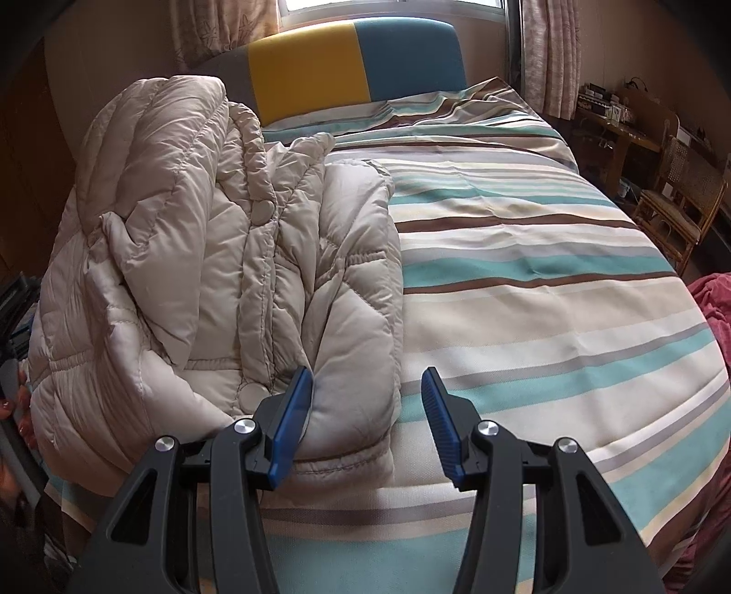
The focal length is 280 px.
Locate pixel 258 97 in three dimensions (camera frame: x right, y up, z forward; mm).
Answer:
(-367, 719, 718)

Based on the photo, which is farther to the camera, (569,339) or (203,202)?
(569,339)

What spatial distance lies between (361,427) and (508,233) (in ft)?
0.738

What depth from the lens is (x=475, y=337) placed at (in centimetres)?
17.5

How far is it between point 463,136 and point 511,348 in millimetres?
612

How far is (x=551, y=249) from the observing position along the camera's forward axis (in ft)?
0.712

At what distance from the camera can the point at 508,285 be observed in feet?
0.650

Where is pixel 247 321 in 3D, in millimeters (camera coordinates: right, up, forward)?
(-53, -7, 119)

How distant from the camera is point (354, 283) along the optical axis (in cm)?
14.3

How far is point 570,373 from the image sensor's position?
144mm

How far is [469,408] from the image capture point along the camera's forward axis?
90 millimetres

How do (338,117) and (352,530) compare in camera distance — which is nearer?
(352,530)

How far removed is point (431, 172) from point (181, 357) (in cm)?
33.5

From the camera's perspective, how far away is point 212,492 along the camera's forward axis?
4.9 cm

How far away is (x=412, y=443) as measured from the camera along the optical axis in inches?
5.40

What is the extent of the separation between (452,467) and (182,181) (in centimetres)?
15.1

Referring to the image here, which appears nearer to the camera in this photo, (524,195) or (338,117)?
(524,195)

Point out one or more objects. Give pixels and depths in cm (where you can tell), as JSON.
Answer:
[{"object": "beige quilted puffer coat", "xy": [206, 238]}, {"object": "wicker chair", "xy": [681, 206]}, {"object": "wooden desk", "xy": [616, 128]}, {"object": "striped bed", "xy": [526, 274], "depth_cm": 20.2}]
